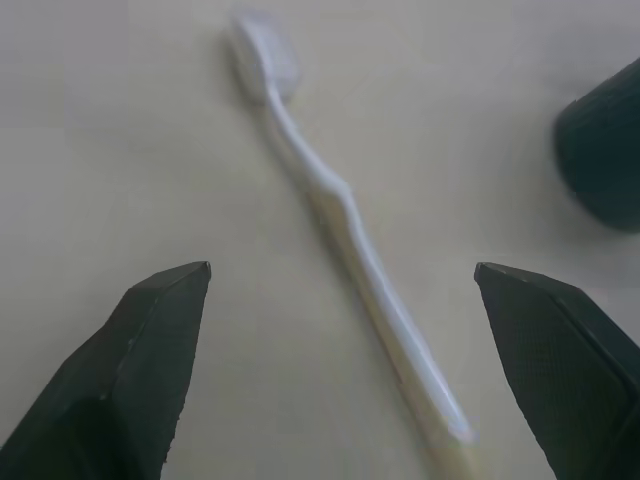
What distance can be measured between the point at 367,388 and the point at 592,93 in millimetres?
185

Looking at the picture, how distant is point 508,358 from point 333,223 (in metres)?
0.075

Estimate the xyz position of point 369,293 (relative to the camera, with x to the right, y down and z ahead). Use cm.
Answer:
(1.7, 1.8, 13.6)

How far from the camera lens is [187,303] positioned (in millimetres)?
83

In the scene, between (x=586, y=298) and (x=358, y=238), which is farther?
(x=358, y=238)

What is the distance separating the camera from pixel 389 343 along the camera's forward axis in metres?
0.132

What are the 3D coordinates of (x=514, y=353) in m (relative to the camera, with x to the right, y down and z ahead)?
(0.041, 0.024, 0.083)

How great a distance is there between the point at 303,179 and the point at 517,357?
9.4 centimetres

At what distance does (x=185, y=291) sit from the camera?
0.083 meters

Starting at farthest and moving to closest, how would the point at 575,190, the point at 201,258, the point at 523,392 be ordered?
the point at 575,190, the point at 201,258, the point at 523,392

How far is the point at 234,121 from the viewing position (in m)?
0.149

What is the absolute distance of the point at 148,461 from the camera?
6.4cm

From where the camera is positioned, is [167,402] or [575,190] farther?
[575,190]

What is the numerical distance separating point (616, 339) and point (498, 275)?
0.031 m

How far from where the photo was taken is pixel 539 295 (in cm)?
7.5

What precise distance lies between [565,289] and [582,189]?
15.0 centimetres

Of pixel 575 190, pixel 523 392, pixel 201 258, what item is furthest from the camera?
pixel 575 190

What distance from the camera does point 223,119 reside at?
0.485 feet

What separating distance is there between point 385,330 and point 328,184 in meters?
0.056

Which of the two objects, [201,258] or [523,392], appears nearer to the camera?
[523,392]

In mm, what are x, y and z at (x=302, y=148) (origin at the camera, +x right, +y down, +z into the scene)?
(-7, -35, 147)

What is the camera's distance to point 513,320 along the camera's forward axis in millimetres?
84

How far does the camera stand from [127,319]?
65mm
